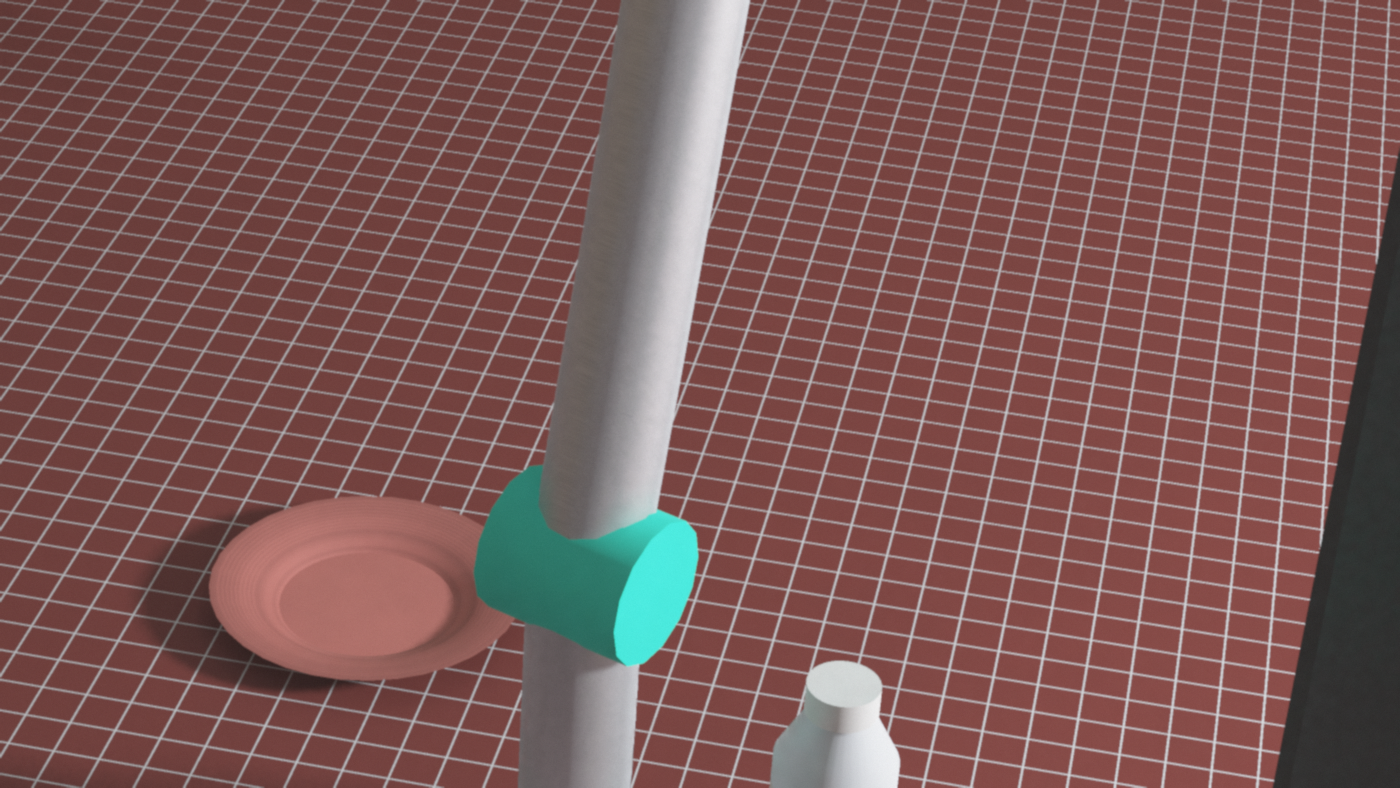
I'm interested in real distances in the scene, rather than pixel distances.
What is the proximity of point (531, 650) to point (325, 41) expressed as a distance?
32.15 inches

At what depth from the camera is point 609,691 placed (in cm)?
129.3

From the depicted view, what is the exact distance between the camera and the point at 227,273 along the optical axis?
178.9 cm

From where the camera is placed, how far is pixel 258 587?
1536mm

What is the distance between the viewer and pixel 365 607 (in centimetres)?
153.7

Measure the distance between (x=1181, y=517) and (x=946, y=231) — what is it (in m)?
0.292

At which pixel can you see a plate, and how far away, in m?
[356,589], 1.548 m

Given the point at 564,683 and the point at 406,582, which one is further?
the point at 406,582

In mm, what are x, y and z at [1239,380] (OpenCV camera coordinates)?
(286, -7, 1761)

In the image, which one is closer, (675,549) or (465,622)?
(675,549)

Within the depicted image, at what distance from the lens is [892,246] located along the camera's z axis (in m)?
1.859

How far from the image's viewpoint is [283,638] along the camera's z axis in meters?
1.503

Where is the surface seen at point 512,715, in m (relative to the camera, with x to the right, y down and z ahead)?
(-0.084, 0.143, 1.483)

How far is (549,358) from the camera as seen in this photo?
1737 millimetres

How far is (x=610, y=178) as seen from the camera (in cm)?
120.8

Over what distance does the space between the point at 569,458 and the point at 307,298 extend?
554mm

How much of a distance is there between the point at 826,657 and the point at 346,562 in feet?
0.758

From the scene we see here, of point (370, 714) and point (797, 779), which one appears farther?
point (370, 714)
